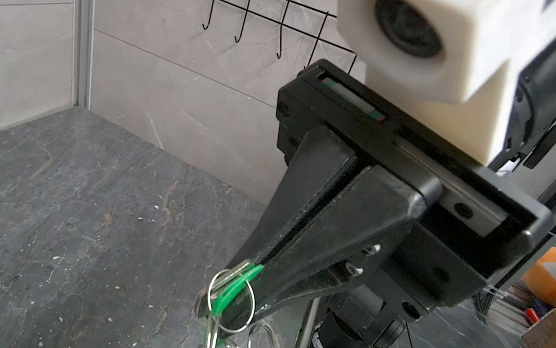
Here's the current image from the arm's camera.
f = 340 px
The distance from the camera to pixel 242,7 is 69.6 centimeters.
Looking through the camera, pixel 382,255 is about 13.9 centimeters away.
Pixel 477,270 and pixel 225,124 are 70.7 centimeters apart.
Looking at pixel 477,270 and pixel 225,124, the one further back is pixel 225,124.
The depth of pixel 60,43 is 74.0 centimeters.
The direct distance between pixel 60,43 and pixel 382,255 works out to 88.4 centimeters.
